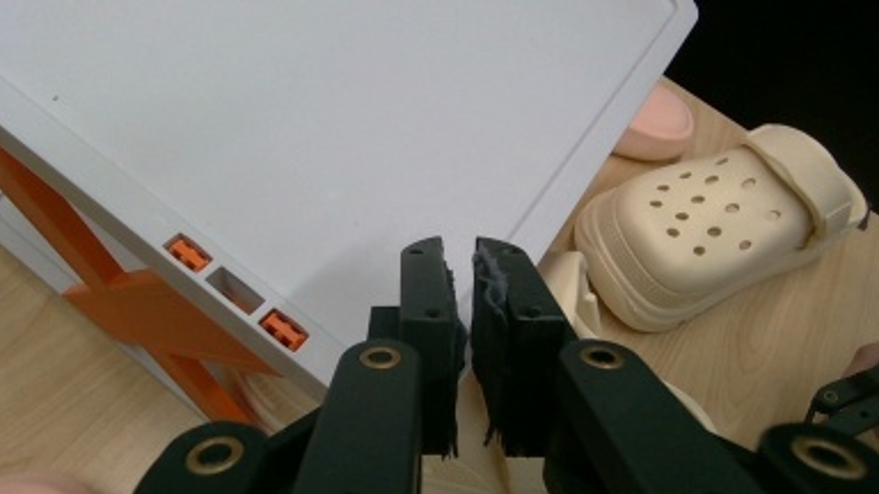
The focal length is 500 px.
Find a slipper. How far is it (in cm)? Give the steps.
Pixel: (722, 220)
Edges: (594, 280), (835, 164)
Size in the image = sqrt((835 - 594)^2 + (280 - 164)^2) = 267 px
Real size: about 15.9 cm
Distance = focal length * real size / size in the image = 500 * 15.9 / 267 = 29.8 cm
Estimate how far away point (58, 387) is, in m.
0.241
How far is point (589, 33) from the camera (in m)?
0.190
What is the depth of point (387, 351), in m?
0.074
